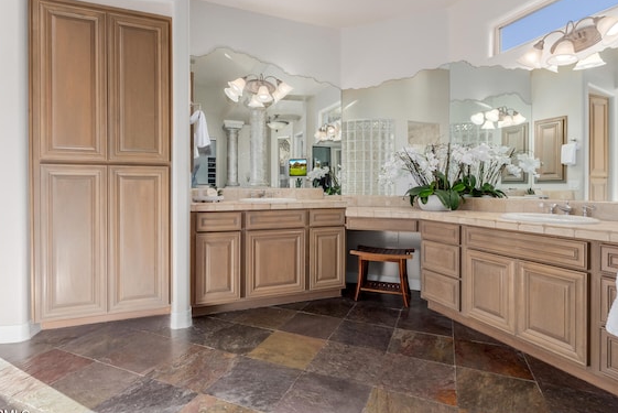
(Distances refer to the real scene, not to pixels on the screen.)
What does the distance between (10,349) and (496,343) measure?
2.96m

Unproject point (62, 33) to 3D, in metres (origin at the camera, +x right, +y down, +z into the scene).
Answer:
(-1.62, -1.13, 2.31)

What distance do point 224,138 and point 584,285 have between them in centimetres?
272

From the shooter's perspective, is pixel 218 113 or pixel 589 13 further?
pixel 218 113

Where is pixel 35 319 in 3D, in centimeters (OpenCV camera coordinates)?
(-178, 74, 233)

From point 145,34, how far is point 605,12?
2.97m

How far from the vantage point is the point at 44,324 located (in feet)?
7.94

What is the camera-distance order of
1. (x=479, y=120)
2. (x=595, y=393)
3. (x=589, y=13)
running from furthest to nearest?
(x=479, y=120), (x=589, y=13), (x=595, y=393)

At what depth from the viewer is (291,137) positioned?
11.4ft

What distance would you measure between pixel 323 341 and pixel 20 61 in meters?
2.59

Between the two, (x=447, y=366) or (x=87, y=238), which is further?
(x=87, y=238)

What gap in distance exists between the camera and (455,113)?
314 cm

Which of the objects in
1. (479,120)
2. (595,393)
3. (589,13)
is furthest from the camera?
(479,120)

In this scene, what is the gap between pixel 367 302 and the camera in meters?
3.10

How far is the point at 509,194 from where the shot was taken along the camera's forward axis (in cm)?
282

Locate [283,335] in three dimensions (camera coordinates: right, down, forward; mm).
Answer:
(-169, 849, 2381)

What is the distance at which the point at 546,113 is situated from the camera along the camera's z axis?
2.49 metres

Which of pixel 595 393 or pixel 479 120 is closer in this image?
pixel 595 393

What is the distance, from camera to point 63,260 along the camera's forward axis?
2.38m

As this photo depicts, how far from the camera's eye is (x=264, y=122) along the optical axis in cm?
337

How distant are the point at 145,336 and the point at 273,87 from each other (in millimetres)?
2357

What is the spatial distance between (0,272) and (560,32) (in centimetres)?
397

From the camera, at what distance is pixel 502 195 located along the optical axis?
114 inches
